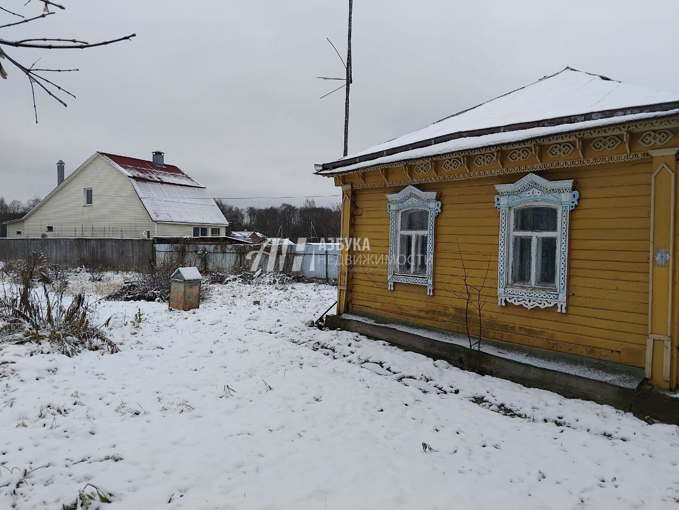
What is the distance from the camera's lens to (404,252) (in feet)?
25.3

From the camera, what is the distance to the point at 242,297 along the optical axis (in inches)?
469

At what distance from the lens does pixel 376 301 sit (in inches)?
322

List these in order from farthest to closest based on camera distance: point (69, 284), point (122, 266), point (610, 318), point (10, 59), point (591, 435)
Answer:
point (122, 266), point (69, 284), point (610, 318), point (591, 435), point (10, 59)

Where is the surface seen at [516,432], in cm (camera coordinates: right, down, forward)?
(192, 192, 450)

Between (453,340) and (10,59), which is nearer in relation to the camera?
(10,59)

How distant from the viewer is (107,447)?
13.0ft

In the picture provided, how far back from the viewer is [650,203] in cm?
489

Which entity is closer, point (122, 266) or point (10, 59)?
point (10, 59)

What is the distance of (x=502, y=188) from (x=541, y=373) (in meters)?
2.63

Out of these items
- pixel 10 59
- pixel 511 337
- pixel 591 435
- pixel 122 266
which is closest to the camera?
pixel 10 59

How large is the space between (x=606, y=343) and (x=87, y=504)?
18.6 ft

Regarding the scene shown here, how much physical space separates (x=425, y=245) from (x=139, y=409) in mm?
5054

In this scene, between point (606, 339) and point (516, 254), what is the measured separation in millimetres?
1588

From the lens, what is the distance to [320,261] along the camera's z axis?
15523 mm

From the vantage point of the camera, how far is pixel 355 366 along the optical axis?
670cm

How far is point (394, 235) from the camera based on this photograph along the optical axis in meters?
7.78

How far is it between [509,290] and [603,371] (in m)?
1.53

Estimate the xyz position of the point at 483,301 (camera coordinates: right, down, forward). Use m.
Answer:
(2.22, 0.72, 6.41)

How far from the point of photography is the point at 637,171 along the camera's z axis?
4.98 metres

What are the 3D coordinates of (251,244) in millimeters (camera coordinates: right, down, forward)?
(-3595, -421, 16906)

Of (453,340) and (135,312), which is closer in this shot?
(453,340)

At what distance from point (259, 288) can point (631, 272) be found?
34.4ft
